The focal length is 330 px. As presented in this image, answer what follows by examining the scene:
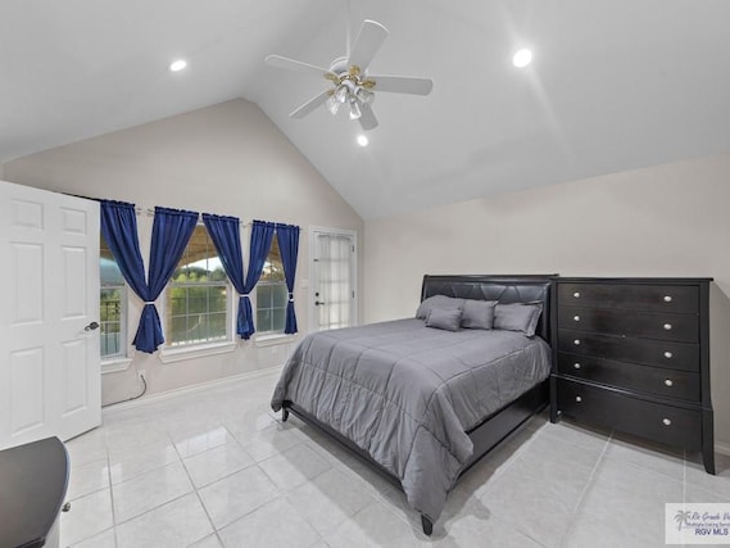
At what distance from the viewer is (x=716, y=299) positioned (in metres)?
2.77

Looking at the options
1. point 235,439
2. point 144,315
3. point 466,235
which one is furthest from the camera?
point 466,235

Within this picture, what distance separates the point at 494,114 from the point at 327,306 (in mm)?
3410

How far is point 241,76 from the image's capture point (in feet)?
11.3

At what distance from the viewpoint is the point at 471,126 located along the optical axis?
3413mm

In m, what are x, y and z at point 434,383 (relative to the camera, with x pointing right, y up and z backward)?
(0.41, -0.65, -1.99)

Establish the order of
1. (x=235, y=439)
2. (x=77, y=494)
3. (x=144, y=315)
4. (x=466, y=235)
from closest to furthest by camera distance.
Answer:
(x=77, y=494), (x=235, y=439), (x=144, y=315), (x=466, y=235)

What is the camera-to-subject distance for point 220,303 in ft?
13.3

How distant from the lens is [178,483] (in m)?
2.15

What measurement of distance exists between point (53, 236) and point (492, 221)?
4.41m

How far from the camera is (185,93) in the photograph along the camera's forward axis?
3.12 metres

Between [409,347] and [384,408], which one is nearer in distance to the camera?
[384,408]

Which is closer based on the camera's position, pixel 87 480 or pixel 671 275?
pixel 87 480

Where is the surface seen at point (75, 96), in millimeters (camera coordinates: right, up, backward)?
(-2102, 1281, -2281)

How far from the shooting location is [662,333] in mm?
2603

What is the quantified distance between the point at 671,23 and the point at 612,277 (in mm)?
1852

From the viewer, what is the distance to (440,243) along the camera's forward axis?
468 cm

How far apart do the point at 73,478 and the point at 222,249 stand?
2.43 metres

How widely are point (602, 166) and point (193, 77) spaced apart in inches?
153

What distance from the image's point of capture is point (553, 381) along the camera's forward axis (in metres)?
3.13

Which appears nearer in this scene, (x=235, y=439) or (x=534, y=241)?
(x=235, y=439)

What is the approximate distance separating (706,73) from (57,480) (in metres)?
4.10

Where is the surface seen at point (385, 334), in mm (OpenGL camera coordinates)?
(180, -556, -3045)
